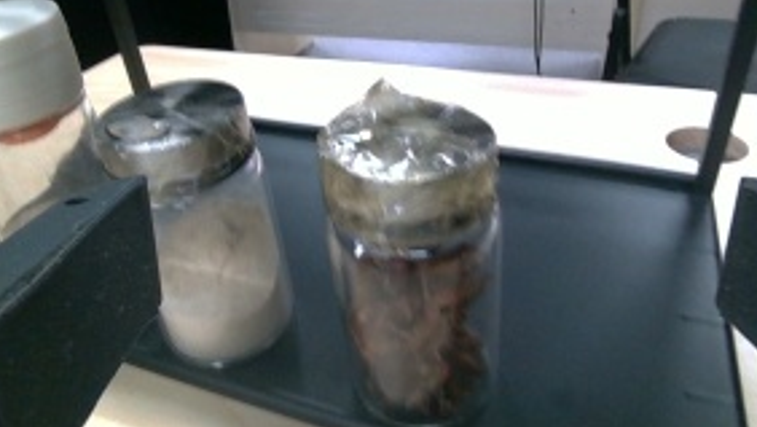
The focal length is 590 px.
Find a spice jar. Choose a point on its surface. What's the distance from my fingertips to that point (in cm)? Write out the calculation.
Where the fingertips would meet: pixel (428, 204), depth ≈ 11.2 cm
Spice jar: pixel (414, 280), depth ≈ 19.4 cm
Ahead = object depth − fingertip depth = 19.4 − 11.2 = 8.2 cm
Right of the fingertips ≈ 0.2 cm
Down from the fingertips ≈ 3.1 cm
Straight-line distance = √(ahead² + right² + down²) = √(8.2² + 0.2² + 3.1²) = 8.8 cm
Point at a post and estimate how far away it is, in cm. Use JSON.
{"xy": [744, 44], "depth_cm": 27.9}
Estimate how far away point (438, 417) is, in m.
0.229
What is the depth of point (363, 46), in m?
1.751
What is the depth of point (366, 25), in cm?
176.6
